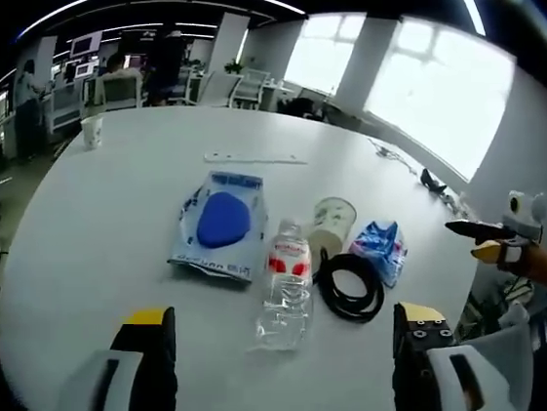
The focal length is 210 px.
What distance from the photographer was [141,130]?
1.728ft

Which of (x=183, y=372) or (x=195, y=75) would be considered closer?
(x=183, y=372)

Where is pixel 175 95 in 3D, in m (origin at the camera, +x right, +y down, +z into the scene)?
(-1.236, -1.408, 2.119)

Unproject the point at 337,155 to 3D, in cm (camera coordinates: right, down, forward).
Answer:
(24.3, -19.2, 74.4)

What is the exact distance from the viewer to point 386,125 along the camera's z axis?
2.215m

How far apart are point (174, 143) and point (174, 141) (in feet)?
0.065

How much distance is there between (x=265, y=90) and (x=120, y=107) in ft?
7.587

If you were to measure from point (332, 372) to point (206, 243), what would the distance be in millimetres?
224

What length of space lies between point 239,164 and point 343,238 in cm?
30.1

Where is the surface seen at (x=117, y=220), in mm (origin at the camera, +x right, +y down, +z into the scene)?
(-241, 17, 251)

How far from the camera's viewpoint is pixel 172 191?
13.28 inches

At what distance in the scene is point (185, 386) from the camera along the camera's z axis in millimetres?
122

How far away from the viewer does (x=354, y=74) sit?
2543 millimetres

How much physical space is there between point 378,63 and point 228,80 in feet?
6.802

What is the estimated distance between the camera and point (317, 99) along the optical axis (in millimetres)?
2659

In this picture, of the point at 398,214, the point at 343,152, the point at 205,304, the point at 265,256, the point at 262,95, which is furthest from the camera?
the point at 262,95

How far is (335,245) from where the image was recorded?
0.286 m

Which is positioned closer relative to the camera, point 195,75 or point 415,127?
point 415,127

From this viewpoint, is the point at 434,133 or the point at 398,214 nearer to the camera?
the point at 398,214

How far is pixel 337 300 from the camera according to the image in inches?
9.33

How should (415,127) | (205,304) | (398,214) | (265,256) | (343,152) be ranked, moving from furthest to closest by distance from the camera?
1. (415,127)
2. (343,152)
3. (398,214)
4. (265,256)
5. (205,304)

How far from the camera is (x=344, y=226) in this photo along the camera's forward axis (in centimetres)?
29.3

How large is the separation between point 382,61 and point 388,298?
310.4 centimetres
